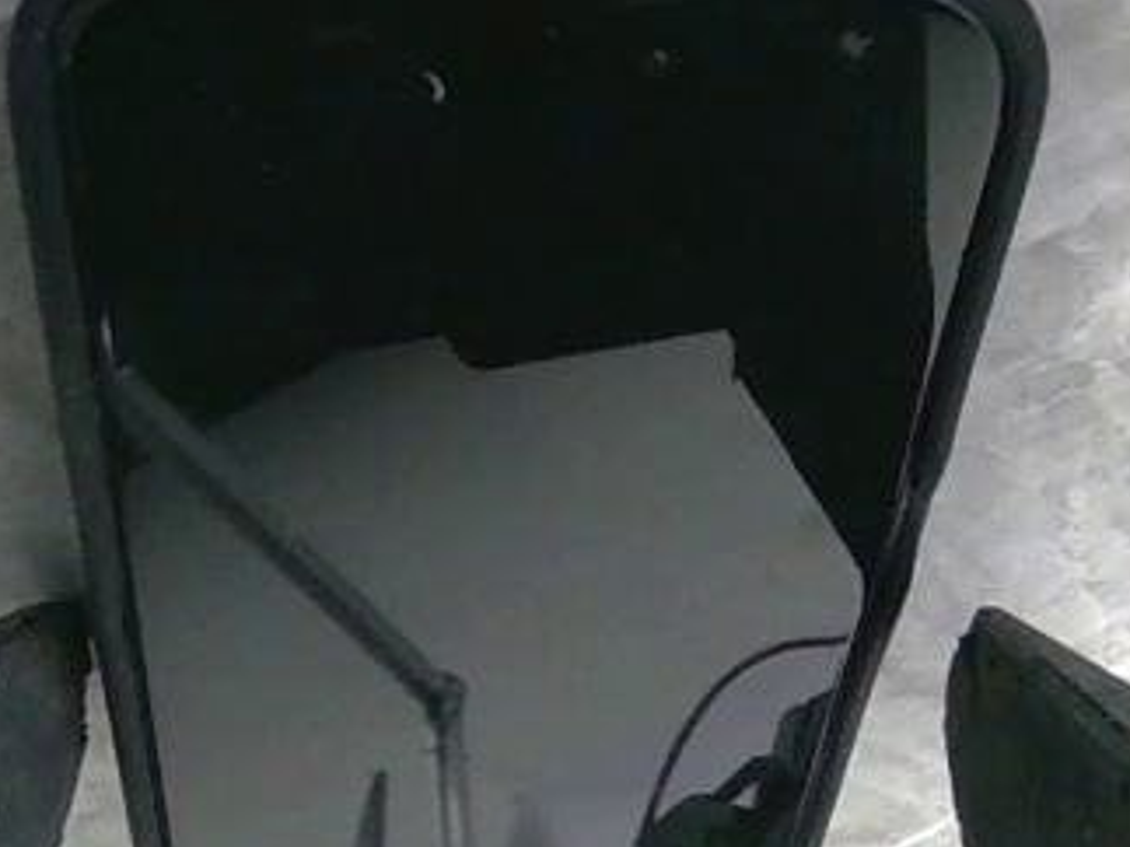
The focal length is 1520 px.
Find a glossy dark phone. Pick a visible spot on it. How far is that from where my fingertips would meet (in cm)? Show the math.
Where the fingertips would meet: at (504, 628), depth ≈ 14.9 cm
Glossy dark phone: at (523, 162), depth ≈ 11.3 cm
Forward = object depth − fingertip depth = 11.3 − 14.9 = -3.6 cm
Right of the fingertips ≈ 0.3 cm
Down from the fingertips ≈ -3.9 cm
Total distance = √(forward² + right² + down²) = √((-3.6)² + 0.3² + (-3.9)²) = 5.3 cm
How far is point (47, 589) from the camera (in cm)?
14.5
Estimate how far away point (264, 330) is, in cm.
11.9
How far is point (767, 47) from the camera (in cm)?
11.0
